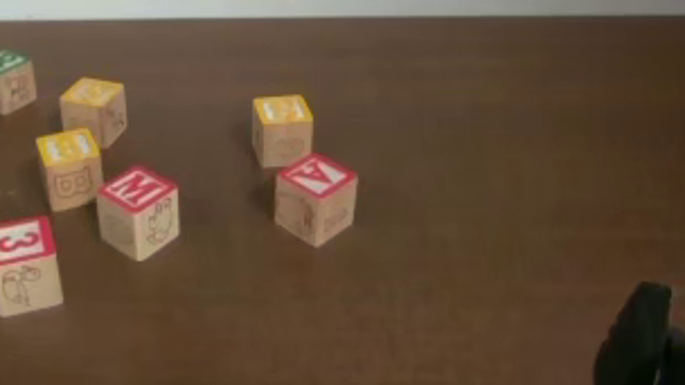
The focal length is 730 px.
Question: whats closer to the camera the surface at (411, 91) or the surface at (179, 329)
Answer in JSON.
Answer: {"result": "surface at (179, 329)"}

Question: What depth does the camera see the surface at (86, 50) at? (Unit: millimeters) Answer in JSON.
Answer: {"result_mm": 541}

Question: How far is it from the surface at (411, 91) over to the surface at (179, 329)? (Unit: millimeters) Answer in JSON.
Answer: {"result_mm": 267}

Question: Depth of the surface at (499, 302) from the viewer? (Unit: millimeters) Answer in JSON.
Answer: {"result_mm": 364}

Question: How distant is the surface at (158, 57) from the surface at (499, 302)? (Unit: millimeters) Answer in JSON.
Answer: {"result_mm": 311}

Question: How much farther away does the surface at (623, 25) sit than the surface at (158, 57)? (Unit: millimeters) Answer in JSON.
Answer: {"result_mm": 104}

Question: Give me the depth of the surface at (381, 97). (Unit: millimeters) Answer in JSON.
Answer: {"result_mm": 515}

